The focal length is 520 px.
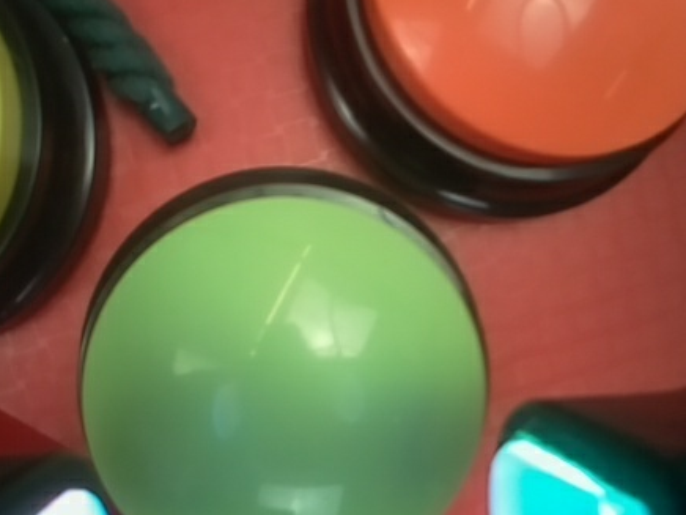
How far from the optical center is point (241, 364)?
83 millimetres

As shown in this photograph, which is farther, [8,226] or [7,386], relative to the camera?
[7,386]

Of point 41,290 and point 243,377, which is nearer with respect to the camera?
point 243,377

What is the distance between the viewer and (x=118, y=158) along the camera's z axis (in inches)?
4.48

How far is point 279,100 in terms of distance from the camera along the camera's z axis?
0.118 meters

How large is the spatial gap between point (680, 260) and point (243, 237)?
0.367ft

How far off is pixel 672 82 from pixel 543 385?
0.071 meters

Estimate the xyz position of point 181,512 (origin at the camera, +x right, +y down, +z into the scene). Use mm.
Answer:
(-27, 43, 83)

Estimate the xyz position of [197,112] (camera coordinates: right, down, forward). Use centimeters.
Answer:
(-3.2, -3.2, 11.6)

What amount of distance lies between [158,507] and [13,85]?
0.077 meters

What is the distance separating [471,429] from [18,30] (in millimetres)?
107

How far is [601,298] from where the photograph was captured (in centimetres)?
12.9

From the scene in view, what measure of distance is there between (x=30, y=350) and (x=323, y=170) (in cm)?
7.8

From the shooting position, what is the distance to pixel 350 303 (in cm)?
8.6

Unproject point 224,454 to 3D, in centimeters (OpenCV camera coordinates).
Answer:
(-2.0, 3.3, 8.3)

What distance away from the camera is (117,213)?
114 mm

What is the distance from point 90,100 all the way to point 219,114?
2.7cm

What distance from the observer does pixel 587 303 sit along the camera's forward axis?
12.8 centimetres

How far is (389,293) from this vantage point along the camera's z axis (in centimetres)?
8.8

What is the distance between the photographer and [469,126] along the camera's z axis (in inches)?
3.66

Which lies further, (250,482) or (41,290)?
(41,290)
